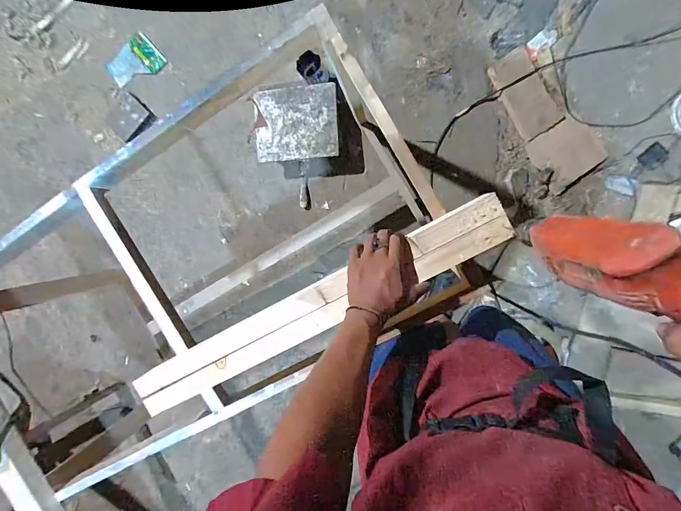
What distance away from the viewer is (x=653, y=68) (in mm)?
1193

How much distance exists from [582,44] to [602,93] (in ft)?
0.607

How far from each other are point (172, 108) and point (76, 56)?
51.1 cm

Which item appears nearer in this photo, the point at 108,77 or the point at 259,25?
the point at 259,25

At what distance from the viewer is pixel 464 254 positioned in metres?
0.534

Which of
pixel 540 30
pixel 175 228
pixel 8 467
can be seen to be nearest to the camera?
pixel 8 467

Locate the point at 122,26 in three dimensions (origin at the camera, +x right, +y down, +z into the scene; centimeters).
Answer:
(-92.4, -97.0, 144.6)

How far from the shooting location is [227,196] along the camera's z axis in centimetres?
144.0

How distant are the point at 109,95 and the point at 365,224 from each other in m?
1.249

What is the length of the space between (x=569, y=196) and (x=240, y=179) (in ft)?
4.235

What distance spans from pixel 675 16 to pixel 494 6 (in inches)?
23.18

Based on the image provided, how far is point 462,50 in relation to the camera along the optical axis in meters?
1.259

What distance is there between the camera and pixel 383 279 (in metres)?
0.519

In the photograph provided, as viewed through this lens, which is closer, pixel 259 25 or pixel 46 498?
pixel 46 498

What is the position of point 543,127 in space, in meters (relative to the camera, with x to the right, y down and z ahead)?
(0.752, -0.476, 1.289)

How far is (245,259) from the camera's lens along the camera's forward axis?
149.1 cm

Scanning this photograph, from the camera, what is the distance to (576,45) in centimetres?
121.5

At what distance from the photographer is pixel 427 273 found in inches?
21.26

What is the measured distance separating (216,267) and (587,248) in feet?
4.941

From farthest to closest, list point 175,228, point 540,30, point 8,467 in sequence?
1. point 175,228
2. point 540,30
3. point 8,467

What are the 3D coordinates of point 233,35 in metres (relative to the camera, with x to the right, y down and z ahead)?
(-0.425, -0.871, 1.357)

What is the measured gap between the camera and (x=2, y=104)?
1580mm
